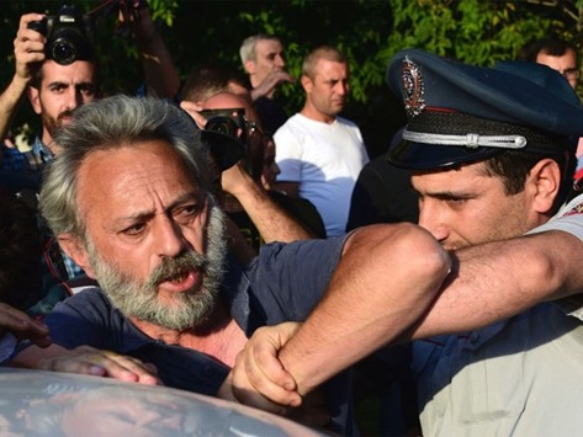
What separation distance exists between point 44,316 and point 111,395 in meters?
0.98

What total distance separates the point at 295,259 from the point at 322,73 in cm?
552

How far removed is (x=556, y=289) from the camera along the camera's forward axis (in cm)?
232

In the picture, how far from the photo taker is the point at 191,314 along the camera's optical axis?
2903 mm

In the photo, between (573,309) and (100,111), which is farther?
(100,111)

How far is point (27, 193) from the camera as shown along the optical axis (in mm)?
3947

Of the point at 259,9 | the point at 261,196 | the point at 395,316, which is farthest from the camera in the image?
the point at 259,9

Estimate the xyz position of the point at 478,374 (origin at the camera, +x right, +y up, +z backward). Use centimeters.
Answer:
(41, -34, -275)

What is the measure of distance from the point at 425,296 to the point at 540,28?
1051cm

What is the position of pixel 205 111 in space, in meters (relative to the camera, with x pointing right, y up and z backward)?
(-0.34, 0.42, -4.93)

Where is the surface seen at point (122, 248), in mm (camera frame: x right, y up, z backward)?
(-396, -69, -2970)

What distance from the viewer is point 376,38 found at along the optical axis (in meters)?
13.0

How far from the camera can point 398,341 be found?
240 centimetres

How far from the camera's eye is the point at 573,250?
7.76 feet

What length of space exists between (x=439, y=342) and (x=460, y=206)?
0.33m

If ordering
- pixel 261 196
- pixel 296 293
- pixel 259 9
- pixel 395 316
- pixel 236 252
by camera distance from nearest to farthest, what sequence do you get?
pixel 395 316 < pixel 296 293 < pixel 236 252 < pixel 261 196 < pixel 259 9

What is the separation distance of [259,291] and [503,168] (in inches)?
24.8

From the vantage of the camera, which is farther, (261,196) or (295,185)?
(295,185)

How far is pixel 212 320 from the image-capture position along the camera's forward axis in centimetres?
303

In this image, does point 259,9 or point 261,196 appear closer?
point 261,196

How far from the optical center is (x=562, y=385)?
2595 mm

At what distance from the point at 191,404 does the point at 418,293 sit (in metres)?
0.46

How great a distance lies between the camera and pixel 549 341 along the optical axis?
2.64 metres
